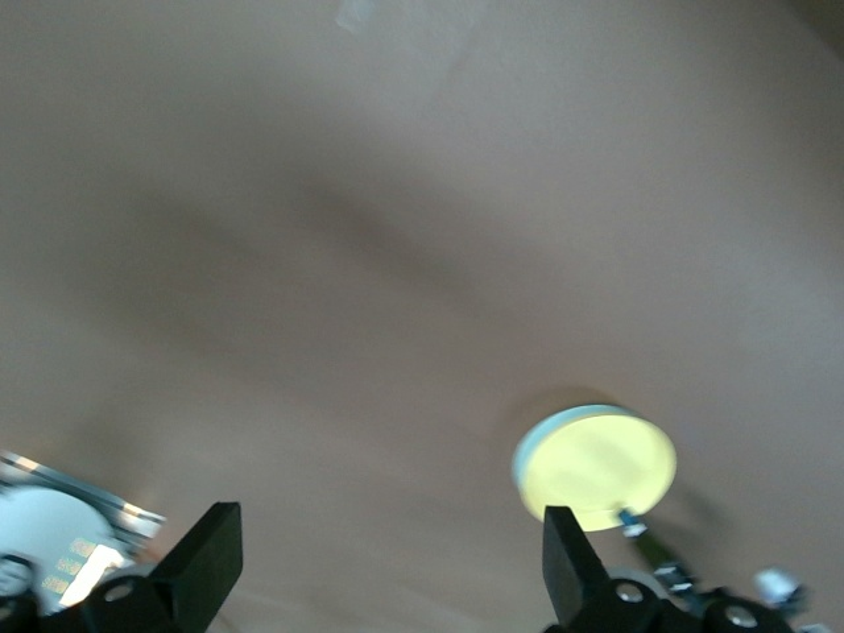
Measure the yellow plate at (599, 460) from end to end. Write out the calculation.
Actual size ≈ 19.7 cm
Edges: (522, 500), (664, 432)
Size in the image = √((664 − 522)² + (500 − 432)²) = 157 px
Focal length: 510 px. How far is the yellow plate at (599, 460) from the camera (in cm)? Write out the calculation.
Depth = focal length × actual size / size in the image = 510 × 19.7 / 157 = 64.0 cm
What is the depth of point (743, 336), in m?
0.588
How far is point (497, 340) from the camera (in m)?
0.578
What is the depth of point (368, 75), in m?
0.453
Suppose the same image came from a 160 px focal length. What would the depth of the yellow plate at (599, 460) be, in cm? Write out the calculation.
Depth = focal length × actual size / size in the image = 160 × 19.7 / 157 = 20.1 cm
